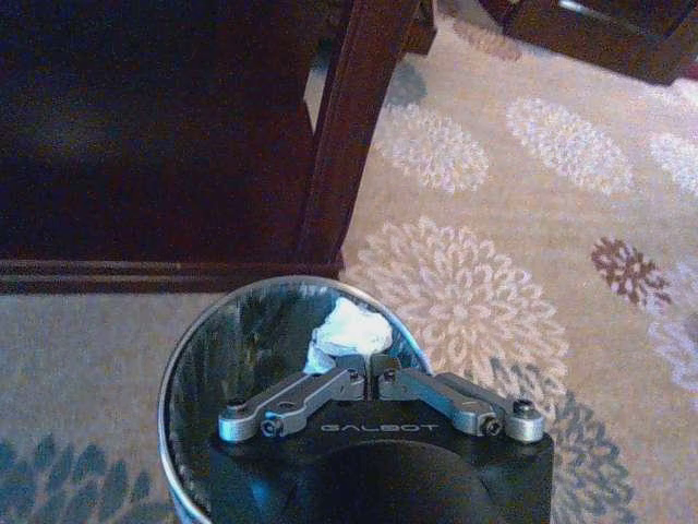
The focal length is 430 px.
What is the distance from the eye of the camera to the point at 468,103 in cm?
129.5

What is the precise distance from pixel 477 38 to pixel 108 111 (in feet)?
4.718

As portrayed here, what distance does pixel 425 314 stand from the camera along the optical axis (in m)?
0.758

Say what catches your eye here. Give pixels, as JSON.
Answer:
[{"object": "trash bin", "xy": [185, 372]}]

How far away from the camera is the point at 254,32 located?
0.734m

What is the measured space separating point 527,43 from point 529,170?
936 millimetres

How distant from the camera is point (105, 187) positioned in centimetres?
63.8

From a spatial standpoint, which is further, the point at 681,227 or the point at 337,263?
the point at 681,227

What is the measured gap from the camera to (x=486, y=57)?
5.084 feet

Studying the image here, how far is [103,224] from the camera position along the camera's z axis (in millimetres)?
608

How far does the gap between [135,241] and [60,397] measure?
221 mm

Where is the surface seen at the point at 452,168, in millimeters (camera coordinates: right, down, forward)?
(265, -238, 1055)

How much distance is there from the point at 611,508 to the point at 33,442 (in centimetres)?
79.3

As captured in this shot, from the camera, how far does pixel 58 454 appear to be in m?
0.491

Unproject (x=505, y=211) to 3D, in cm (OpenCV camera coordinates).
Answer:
(38.2, -12.8, 101.4)

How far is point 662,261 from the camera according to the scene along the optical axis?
3.531ft

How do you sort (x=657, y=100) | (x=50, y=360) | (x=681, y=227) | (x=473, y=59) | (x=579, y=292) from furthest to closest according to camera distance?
1. (x=657, y=100)
2. (x=473, y=59)
3. (x=681, y=227)
4. (x=579, y=292)
5. (x=50, y=360)

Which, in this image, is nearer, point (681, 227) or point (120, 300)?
point (120, 300)
